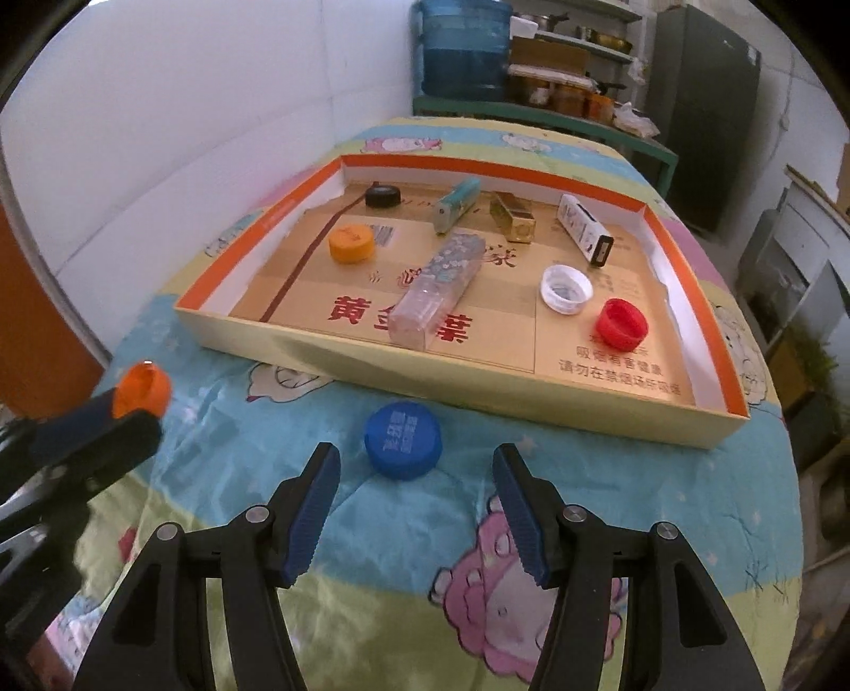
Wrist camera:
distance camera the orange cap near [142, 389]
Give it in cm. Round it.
10cm
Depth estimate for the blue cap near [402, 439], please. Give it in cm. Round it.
12cm
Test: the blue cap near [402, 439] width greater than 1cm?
yes
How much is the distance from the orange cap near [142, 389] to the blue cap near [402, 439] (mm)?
112mm
